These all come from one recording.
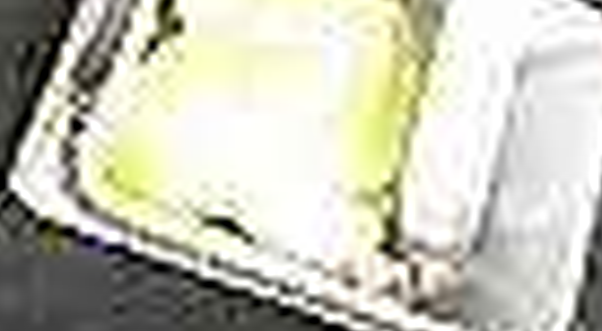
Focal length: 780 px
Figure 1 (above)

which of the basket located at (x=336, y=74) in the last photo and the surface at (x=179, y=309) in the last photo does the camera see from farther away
The surface at (x=179, y=309) in the last photo is the more distant one.
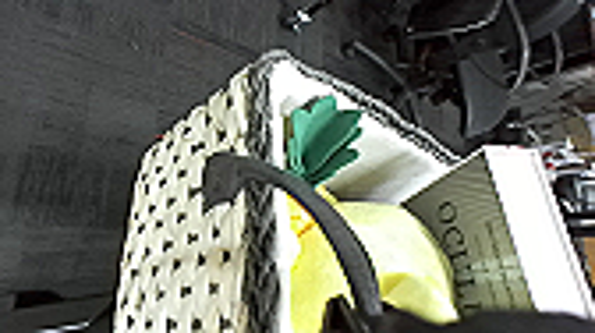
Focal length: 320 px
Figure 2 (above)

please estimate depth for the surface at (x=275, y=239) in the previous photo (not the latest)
The camera is 53.1 centimeters from the surface at (x=275, y=239) in the previous photo (not the latest).
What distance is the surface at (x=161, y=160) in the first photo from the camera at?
The depth is 50.3 centimeters.
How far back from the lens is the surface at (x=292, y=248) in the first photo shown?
Close to 53.7 centimeters.
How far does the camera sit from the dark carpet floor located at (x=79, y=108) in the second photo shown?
Its depth is about 74.1 centimeters.
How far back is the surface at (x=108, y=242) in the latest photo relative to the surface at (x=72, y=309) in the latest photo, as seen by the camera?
Roughly 22.4 centimeters.
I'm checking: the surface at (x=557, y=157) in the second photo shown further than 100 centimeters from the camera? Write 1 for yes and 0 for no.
1
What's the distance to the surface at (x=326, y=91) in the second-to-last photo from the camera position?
It's roughly 48.3 centimeters from the lens.
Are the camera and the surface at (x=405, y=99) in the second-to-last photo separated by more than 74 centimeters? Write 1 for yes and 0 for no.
0
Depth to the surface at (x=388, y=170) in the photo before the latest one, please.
53.8 centimeters.
